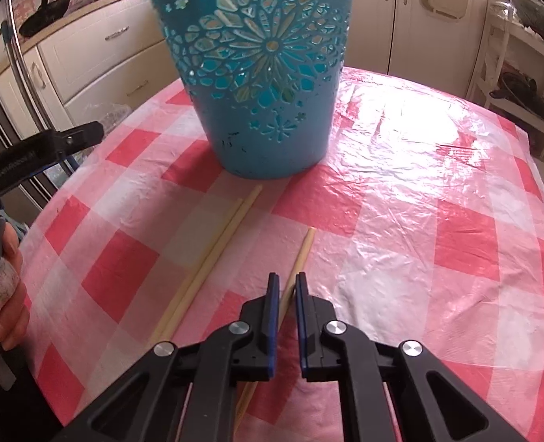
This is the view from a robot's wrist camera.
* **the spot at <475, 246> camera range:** 12 centimetres
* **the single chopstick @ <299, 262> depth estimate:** 14 centimetres
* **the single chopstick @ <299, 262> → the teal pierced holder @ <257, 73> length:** 11 centimetres
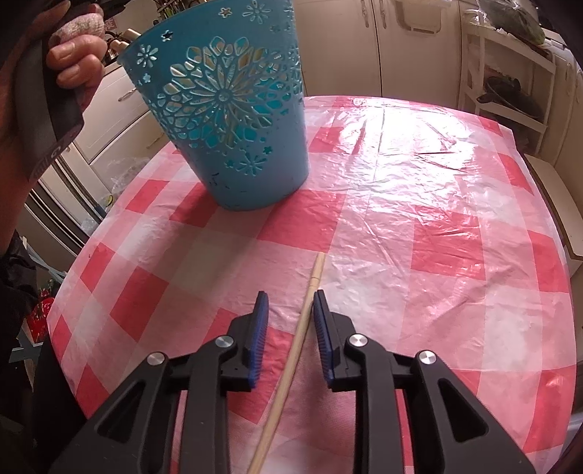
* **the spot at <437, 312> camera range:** 10 centimetres
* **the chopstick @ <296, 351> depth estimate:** 11 centimetres
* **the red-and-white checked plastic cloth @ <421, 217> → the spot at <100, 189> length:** 118 centimetres
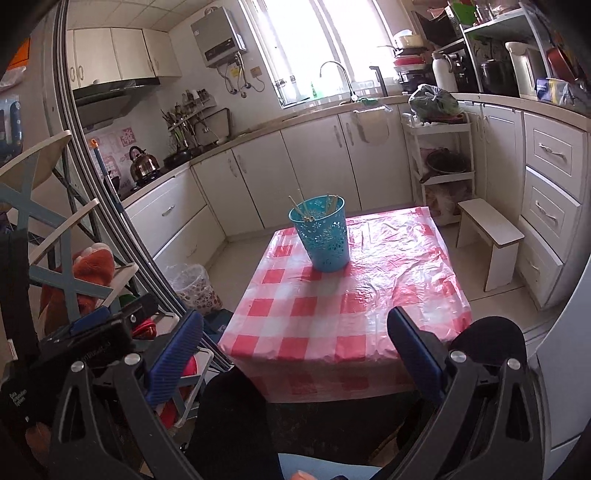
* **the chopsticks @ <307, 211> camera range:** 58 centimetres
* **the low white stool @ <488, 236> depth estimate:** 67 centimetres
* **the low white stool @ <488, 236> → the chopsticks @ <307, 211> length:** 75 centimetres
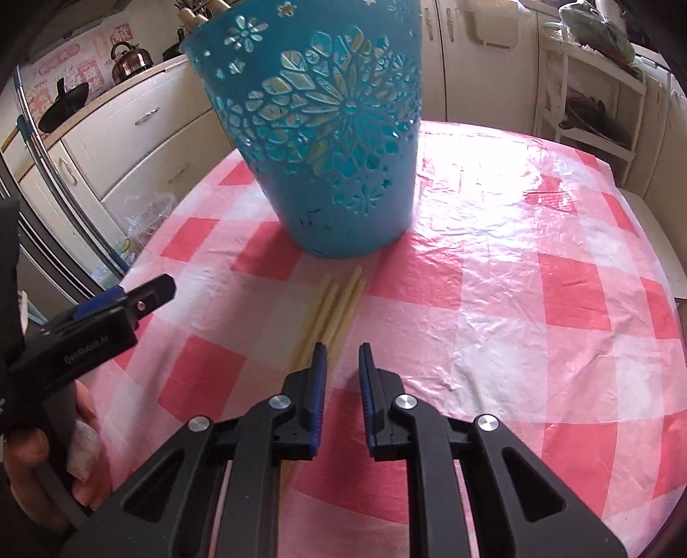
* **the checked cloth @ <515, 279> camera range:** 14 centimetres
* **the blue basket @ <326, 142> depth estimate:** 11 centimetres
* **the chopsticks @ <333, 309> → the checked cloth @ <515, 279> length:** 12 centimetres
